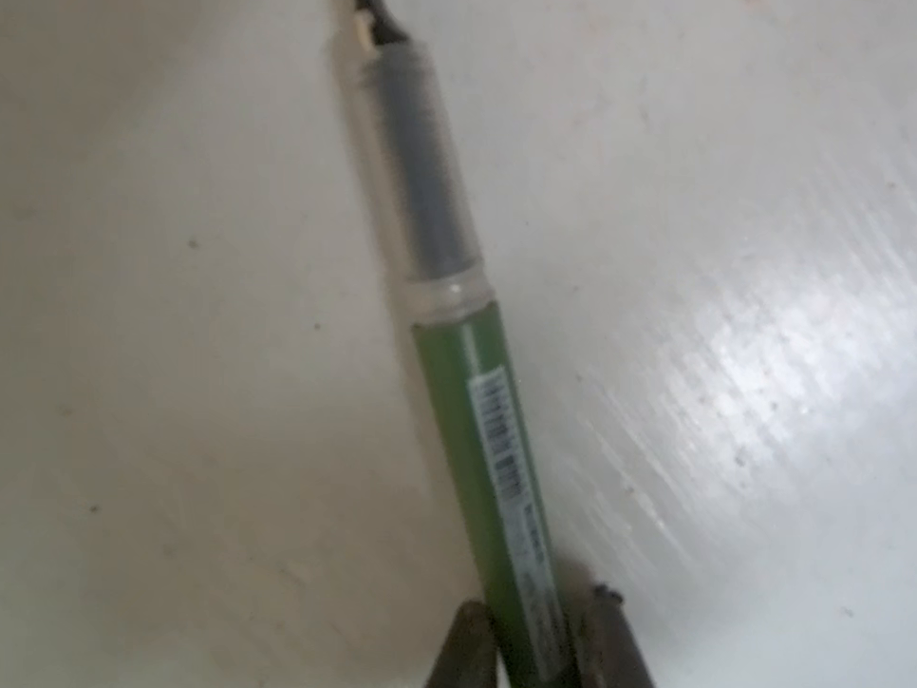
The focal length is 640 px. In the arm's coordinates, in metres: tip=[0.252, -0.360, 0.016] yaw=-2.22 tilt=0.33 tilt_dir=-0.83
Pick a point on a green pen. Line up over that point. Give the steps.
Green pen: at (458, 328)
Spot straight below the gripper: (536, 645)
Offset right in the image ≈ -0.010 m
Offset up in the image ≈ 0.046 m
Image right, in the arm's axes = (cos(yaw), sin(yaw)) = (cos(-2.22), sin(-2.22)) = (-0.605, -0.797)
Image up, in the arm's axes = (-sin(yaw), cos(yaw)) = (0.797, -0.605)
Move = offset right * image right + offset up * image up = -0.010 * (-0.605, -0.797) + 0.046 * (0.797, -0.605) = (0.043, -0.020) m
Target = tip + move = (0.252, -0.360) + (0.043, -0.020) = (0.295, -0.380) m
Length of the move = sqrt(0.043^2 + (-0.020)^2) = 0.047 m
Already lined up (within 0.02 m)? 0.047 >= 0.02, so no
